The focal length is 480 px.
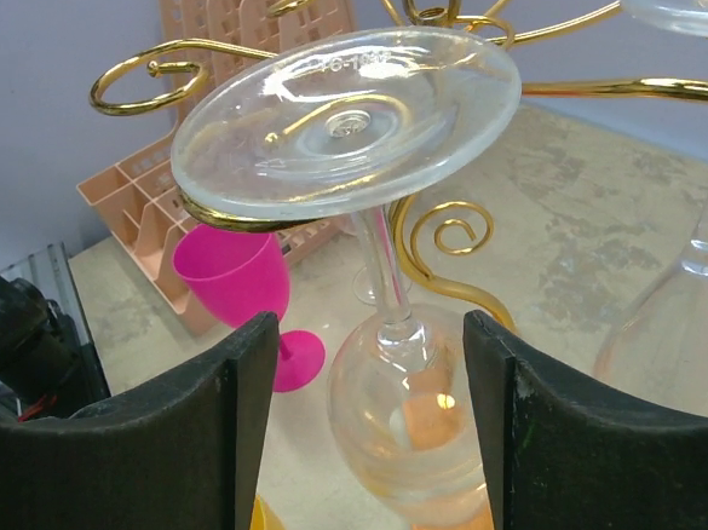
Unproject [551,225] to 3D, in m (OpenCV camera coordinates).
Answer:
(0.229, -0.046, 0.540)

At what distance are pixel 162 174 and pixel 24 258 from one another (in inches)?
10.69

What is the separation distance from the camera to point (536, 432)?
3.22 inches

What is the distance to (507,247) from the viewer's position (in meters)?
0.53

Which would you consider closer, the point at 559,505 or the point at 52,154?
the point at 559,505

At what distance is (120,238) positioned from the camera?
679mm

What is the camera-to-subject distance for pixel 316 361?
0.48 metres

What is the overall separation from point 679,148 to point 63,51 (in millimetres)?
829

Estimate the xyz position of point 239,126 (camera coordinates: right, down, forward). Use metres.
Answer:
(-0.024, -0.029, 0.102)

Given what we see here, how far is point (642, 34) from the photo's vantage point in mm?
571

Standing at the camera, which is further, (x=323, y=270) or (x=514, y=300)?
(x=323, y=270)

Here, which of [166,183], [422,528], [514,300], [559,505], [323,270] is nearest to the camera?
[559,505]

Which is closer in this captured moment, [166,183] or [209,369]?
[209,369]

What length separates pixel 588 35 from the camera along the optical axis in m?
0.63

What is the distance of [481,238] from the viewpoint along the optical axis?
55.1cm

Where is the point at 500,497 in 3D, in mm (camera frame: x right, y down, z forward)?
(33, 53, 106)

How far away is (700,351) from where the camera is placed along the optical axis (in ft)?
1.28

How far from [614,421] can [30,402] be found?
0.60 metres

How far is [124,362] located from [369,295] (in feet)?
0.96

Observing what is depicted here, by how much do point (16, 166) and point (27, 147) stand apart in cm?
3.3

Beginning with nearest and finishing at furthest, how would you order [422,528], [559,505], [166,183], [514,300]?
1. [559,505]
2. [422,528]
3. [514,300]
4. [166,183]

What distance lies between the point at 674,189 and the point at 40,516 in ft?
2.11

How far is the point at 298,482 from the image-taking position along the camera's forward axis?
0.40m
